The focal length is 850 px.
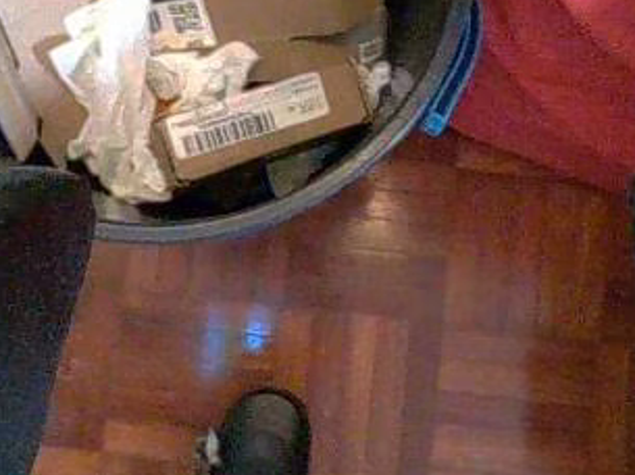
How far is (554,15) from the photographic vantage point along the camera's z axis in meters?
0.46

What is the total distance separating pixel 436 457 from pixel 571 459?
111 millimetres

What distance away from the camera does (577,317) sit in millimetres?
700

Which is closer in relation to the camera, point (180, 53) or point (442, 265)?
point (180, 53)

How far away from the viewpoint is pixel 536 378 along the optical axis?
70.1 centimetres

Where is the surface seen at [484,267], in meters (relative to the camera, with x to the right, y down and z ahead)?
(0.137, 0.024, 0.696)

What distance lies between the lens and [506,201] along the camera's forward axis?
0.69 m

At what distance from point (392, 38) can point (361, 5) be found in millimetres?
29

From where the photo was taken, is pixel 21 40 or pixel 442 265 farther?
pixel 442 265

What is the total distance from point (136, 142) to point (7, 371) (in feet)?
1.43

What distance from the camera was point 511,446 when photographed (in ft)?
2.30

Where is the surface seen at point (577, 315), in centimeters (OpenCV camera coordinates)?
(21.5, 6.3, 70.0)

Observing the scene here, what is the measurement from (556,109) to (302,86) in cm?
16.9

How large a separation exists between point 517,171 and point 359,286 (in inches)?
6.37

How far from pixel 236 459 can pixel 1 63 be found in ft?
1.04

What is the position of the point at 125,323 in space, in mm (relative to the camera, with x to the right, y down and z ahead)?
(-151, 67, 684)

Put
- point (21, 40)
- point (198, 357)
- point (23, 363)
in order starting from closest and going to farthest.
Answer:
point (23, 363), point (21, 40), point (198, 357)

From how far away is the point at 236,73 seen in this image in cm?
52.0

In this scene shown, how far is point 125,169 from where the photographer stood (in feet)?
1.64

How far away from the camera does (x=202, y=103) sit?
0.51 metres

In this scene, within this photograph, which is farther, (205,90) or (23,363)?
(205,90)

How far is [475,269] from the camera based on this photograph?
696mm

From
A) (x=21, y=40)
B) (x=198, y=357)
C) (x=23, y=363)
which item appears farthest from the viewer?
(x=198, y=357)
